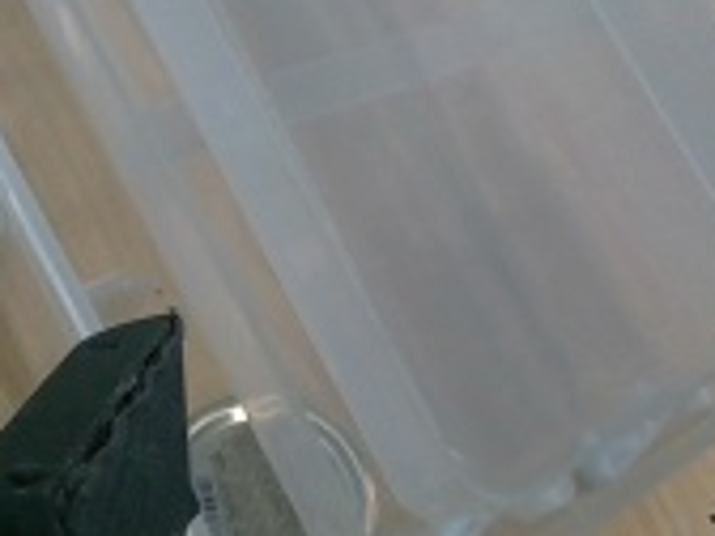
Question: How far into the scene is the small round tin at (278, 512), counting from the camera? (Unit: centimeters)
Answer: Roughly 26.4 centimeters.

Question: Give me the range from the camera to the point at (108, 431). (Unit: centimeters)
Answer: Roughly 7.8 centimeters.

Question: What distance separates the point at (40, 70) from the small round tin at (278, 512)? (Unit: centimeters)
Answer: Roughly 17.4 centimeters.

